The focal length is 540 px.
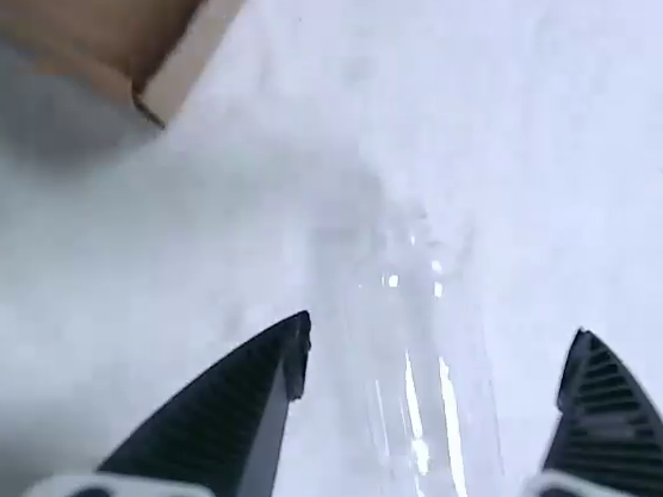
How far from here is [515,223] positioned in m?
0.21

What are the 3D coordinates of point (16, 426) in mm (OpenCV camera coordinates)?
(-103, 58, 180)

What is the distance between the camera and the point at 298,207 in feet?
0.63

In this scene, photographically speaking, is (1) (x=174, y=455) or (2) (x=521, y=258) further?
(2) (x=521, y=258)

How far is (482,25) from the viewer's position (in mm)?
203

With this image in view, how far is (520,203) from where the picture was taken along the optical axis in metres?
0.21

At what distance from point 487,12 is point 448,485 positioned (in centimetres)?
18.2

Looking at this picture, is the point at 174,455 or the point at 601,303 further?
the point at 601,303

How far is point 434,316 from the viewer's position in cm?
20.3

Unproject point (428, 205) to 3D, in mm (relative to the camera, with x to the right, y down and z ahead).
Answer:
(37, -16, 201)

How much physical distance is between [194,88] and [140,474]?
140 millimetres

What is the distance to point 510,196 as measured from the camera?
205 millimetres

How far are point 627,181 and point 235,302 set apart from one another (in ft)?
0.53

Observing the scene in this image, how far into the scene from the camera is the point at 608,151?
211 mm

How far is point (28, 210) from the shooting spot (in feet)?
0.59

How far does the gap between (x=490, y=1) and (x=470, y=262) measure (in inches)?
3.93

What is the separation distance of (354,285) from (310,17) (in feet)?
0.32

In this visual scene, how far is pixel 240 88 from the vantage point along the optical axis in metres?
0.19

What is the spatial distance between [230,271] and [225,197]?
26 mm

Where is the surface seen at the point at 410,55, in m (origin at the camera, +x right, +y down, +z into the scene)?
(0.029, -0.072, 0.199)
